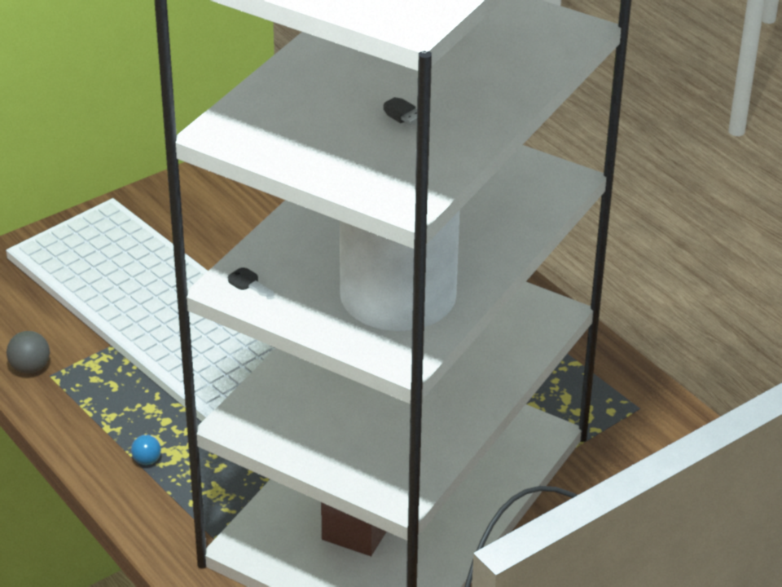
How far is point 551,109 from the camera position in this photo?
1421 millimetres

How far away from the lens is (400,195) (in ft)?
4.35

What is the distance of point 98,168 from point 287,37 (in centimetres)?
144.8

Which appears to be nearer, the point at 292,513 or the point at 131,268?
the point at 292,513

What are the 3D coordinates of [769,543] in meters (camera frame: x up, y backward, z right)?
(-0.162, -1.280, 0.246)

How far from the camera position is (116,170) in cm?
221.2

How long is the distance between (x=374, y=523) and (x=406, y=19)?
0.43 m

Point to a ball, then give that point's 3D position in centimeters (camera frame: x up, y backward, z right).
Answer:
(146, 449), at (-13.6, -172.0, -21.4)

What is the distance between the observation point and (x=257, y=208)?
6.658 ft

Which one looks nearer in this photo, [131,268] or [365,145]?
[365,145]

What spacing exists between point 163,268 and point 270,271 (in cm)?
46.0

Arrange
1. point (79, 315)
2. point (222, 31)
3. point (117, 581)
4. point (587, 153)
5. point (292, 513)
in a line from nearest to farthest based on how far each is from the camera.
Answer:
point (292, 513) → point (79, 315) → point (222, 31) → point (117, 581) → point (587, 153)

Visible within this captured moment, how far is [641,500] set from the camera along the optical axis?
1.15m

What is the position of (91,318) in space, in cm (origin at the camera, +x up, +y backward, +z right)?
(-2.4, -187.0, -28.4)

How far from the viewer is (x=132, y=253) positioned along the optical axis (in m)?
1.94

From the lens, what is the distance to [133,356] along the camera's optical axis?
6.005ft

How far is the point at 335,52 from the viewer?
4.791 ft

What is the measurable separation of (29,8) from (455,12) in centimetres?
89.1
